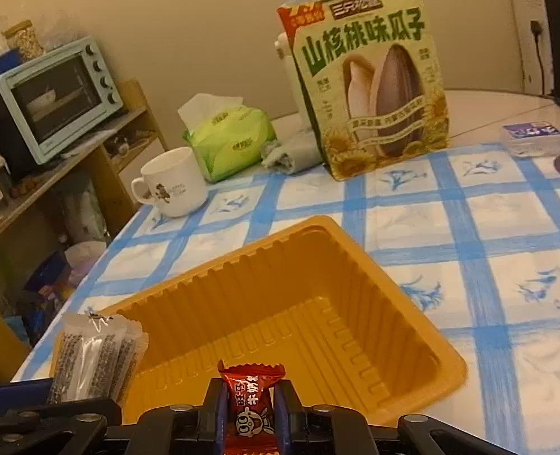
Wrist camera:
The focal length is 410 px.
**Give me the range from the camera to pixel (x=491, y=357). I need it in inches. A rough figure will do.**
11

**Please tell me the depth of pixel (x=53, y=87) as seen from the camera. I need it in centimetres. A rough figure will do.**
110

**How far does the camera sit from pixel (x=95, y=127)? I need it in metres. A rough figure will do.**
1.28

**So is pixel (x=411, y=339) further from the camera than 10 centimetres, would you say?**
yep

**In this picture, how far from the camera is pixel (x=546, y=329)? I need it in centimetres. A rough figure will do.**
28

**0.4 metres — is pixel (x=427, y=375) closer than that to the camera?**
yep

